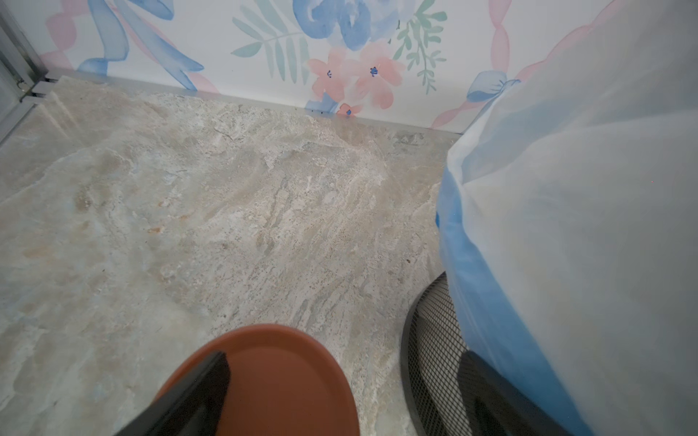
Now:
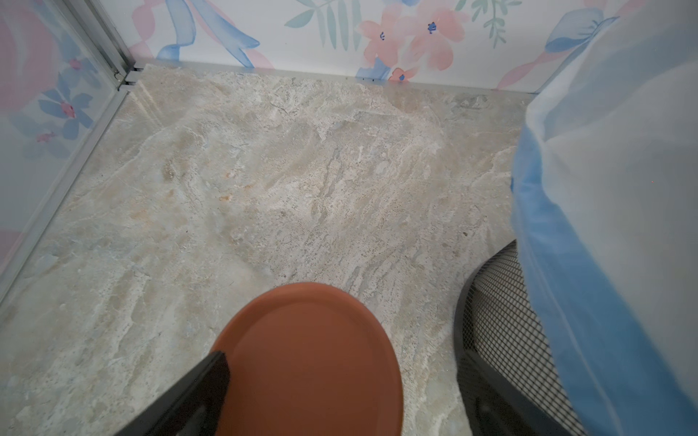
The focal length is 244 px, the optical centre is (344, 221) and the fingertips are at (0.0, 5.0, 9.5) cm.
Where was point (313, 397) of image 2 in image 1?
out of view
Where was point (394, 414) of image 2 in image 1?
out of view
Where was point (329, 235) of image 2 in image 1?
[275, 268]
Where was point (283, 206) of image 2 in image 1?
[224, 238]
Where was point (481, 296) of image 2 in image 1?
[424, 322]
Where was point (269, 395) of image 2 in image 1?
out of view
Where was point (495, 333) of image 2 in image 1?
[437, 357]
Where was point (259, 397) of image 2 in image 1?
out of view
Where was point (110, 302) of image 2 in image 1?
out of view
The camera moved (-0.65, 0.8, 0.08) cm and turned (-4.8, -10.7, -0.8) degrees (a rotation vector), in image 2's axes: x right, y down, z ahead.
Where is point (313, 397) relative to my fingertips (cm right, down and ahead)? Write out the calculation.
Same point in image 1: out of view, so can't triangulate
Depth ≈ 8.2 cm
Right of the camera ≈ -1.0 cm
Down from the camera ≈ 5.5 cm
From the fingertips = (right, down, depth) - fingertips = (-1.0, 5.5, 8.2) - (0.0, 5.0, 9.5) = (-1.0, 0.5, -1.3) cm
Between the fingers? yes
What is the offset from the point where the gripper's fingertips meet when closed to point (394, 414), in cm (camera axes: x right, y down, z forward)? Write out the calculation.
Same point in image 1: out of view, so can't triangulate
Depth ≈ 7.5 cm
Right of the camera ≈ 1.6 cm
Down from the camera ≈ 5.6 cm
From the fingertips = (right, down, depth) - fingertips = (1.6, 5.6, 7.5) - (0.0, 5.0, 9.5) = (1.6, 0.6, -2.0) cm
Between the fingers? yes
